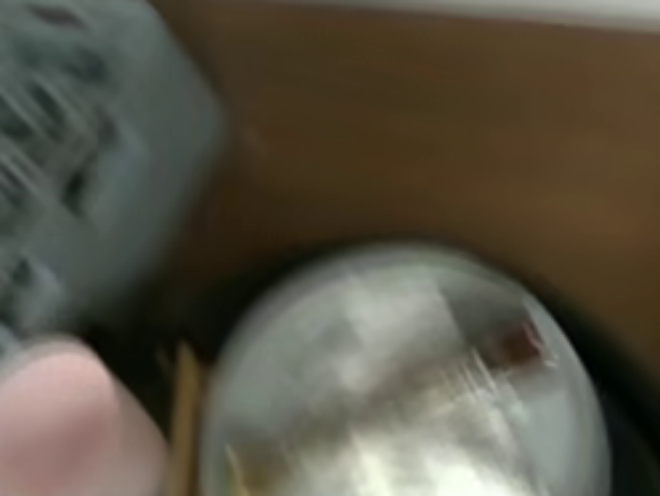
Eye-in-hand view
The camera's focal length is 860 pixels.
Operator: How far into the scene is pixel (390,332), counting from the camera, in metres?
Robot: 0.453 metres
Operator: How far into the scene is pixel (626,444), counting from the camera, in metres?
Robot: 0.400 metres
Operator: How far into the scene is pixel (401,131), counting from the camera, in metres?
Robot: 0.523 metres
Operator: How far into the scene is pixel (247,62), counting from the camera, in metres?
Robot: 0.586 metres
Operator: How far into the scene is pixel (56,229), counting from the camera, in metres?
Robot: 0.452 metres
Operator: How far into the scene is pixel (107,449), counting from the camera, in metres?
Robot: 0.378 metres
